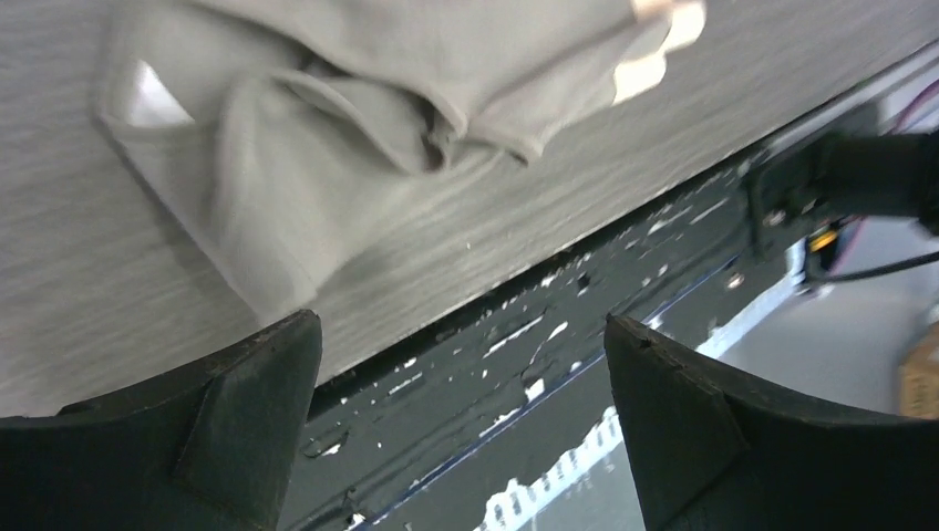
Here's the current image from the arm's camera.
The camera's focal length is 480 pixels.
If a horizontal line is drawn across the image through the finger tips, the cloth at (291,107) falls above it.
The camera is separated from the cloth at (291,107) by 16.6 cm.
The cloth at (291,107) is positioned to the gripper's left.
